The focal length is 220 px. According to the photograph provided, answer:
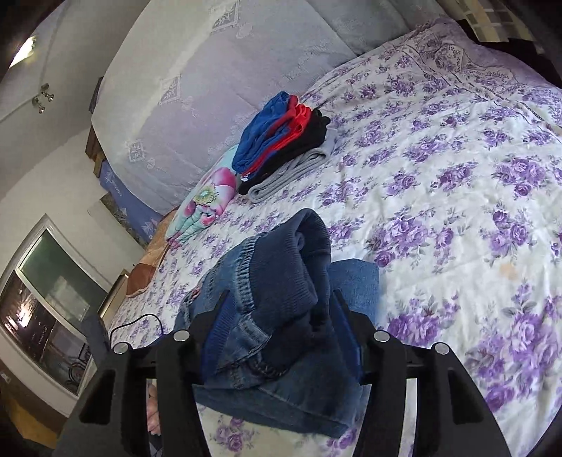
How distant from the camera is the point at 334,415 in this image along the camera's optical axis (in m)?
0.088

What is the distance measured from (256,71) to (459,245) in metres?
0.868

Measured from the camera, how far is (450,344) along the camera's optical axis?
0.302 ft

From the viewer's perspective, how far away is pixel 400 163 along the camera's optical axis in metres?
0.261

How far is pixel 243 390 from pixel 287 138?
478 millimetres

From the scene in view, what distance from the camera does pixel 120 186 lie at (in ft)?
4.490

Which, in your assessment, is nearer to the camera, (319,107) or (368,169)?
(368,169)

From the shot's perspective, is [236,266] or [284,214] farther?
[284,214]

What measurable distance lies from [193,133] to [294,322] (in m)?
1.059

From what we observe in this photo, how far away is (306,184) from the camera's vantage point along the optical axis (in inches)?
16.64

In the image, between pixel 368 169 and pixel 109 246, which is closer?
pixel 368 169

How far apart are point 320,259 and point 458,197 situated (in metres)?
0.151

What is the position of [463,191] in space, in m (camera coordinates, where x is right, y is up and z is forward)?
(0.176, 0.048, 0.153)

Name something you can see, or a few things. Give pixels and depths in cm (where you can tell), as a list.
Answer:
- window (42, 309)
- jeans (292, 253): 14.0 cm

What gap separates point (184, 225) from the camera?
2.580 feet

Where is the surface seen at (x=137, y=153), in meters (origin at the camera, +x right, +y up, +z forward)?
(-0.857, 0.514, 0.994)

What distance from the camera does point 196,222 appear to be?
73.2 cm

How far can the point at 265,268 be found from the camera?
0.144m
